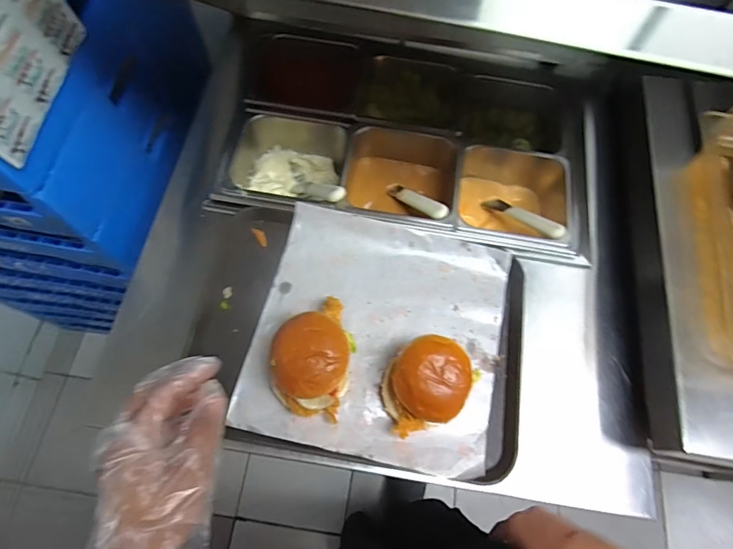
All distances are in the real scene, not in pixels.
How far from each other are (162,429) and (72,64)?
0.481 m

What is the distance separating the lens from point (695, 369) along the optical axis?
479 millimetres

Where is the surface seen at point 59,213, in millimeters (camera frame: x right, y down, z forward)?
(-392, -78, 546)

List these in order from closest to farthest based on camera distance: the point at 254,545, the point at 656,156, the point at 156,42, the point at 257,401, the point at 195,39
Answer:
the point at 257,401, the point at 656,156, the point at 156,42, the point at 195,39, the point at 254,545

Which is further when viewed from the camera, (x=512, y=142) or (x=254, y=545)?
(x=254, y=545)

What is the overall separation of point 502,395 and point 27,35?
668mm

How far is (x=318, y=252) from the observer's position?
1.934 feet

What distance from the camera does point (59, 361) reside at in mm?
1297

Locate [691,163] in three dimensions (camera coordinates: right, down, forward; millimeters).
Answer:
(414, -141, 546)

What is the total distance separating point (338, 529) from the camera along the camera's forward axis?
1177 mm

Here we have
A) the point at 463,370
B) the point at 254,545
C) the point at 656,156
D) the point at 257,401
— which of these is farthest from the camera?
the point at 254,545

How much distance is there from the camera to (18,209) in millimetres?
562

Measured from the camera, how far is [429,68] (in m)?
0.687

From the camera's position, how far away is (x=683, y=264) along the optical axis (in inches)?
20.37

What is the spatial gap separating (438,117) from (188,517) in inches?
25.31

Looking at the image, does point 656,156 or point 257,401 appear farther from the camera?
point 656,156

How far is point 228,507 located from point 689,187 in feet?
4.149

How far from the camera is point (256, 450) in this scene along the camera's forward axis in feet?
1.630

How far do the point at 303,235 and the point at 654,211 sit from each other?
18.37 inches

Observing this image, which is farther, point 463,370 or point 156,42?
point 156,42

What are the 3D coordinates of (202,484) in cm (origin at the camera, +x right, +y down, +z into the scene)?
(-11.0, 14.1, 28.7)

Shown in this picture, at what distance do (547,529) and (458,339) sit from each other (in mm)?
224

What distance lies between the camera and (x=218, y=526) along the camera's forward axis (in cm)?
116.8
